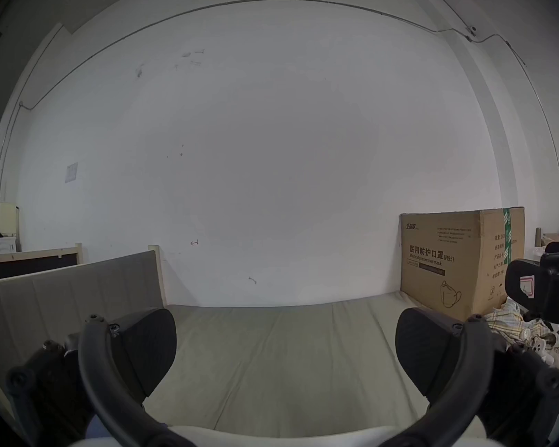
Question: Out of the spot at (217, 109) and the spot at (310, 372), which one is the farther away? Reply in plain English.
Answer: Comparing the spot at (217, 109) with the spot at (310, 372), the object at greater depth is the spot at (217, 109).

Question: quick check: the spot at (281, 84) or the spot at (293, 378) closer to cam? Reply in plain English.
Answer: In the comparison between the spot at (281, 84) and the spot at (293, 378), the closer to the camera is the spot at (293, 378).

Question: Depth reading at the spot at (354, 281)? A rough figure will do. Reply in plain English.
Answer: The z-distance from the camera to the spot at (354, 281) is 108 cm.

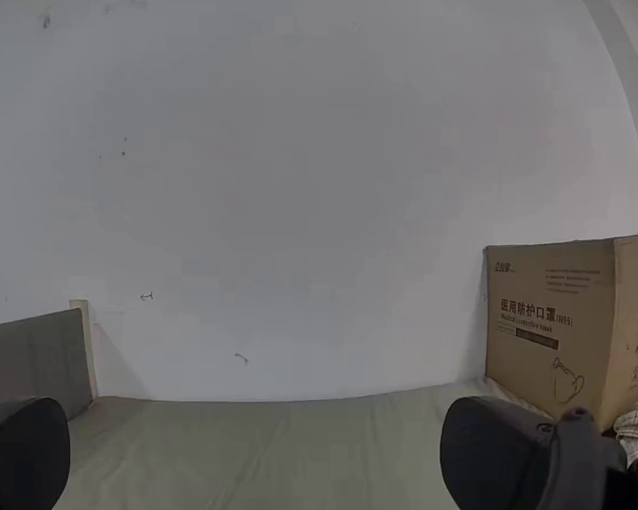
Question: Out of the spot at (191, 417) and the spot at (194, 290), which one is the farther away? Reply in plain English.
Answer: Comparing the spot at (191, 417) with the spot at (194, 290), the object at greater depth is the spot at (194, 290).

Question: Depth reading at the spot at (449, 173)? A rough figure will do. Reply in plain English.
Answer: The z-distance from the camera to the spot at (449, 173) is 117 cm.

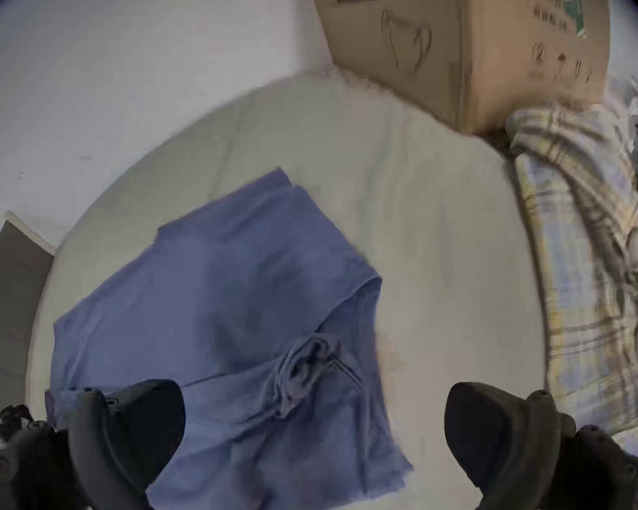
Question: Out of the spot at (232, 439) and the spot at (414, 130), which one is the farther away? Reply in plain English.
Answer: Comparing the spot at (232, 439) with the spot at (414, 130), the object at greater depth is the spot at (414, 130).

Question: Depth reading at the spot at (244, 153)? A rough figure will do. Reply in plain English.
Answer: The z-distance from the camera to the spot at (244, 153) is 36 cm.

